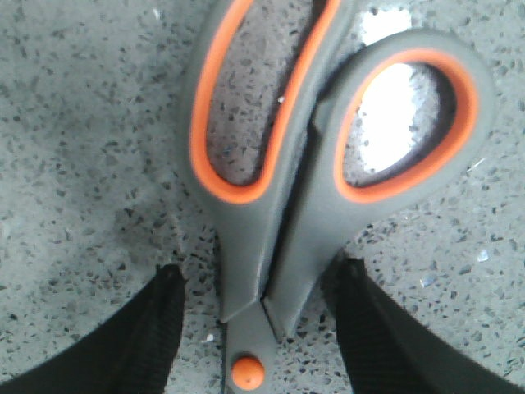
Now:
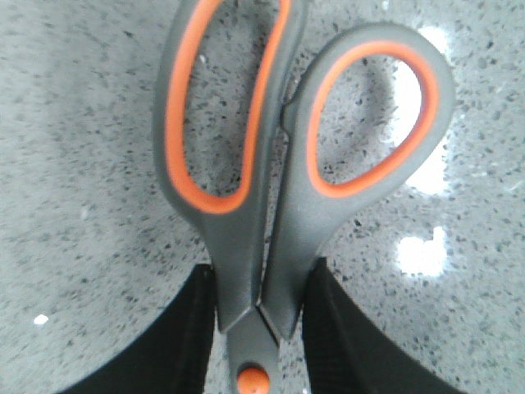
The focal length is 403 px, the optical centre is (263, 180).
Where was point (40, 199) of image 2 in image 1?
out of view
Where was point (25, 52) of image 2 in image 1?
out of view
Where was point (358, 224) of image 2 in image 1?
[369, 226]
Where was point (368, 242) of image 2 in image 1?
[382, 248]
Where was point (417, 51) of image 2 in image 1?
moved
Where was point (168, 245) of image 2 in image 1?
[124, 266]
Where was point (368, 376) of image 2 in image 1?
on the gripper
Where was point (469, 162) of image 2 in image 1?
[507, 140]
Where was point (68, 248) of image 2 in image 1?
out of view
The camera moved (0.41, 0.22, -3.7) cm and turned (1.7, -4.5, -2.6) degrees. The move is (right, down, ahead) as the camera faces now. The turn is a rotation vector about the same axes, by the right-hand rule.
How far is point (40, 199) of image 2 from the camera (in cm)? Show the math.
Match in image 1: out of view, so can't triangulate
Estimated depth ≈ 17.2 cm
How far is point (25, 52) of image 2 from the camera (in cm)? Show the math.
Match in image 1: out of view, so can't triangulate
Estimated depth ≈ 16.1 cm
